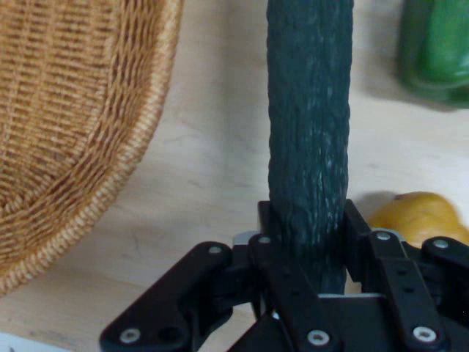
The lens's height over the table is 26.7 cm.
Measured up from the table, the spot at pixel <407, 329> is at 16.9 cm.
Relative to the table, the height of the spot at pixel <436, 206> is 4.3 cm.
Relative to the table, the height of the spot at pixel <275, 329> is 16.0 cm.
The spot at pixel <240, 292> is 11.8 cm above the table.
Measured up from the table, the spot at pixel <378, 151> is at 0.0 cm.
